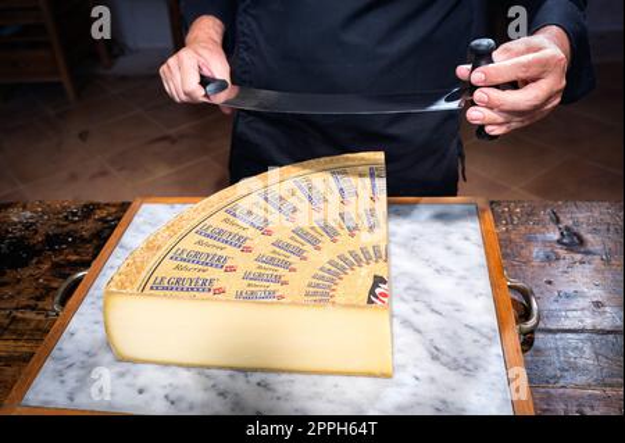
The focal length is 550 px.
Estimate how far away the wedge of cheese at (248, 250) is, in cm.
74.4
